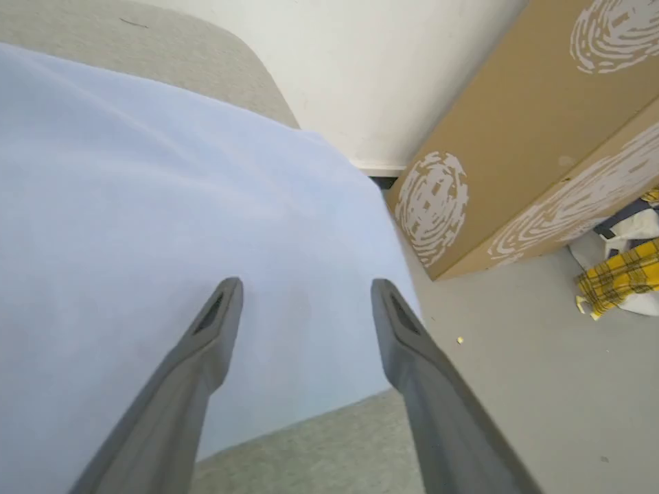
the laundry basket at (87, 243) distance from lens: Not in this picture.
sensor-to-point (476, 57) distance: 67.4 centimeters.
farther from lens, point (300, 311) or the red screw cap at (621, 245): Not found.
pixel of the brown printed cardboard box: (522, 123)
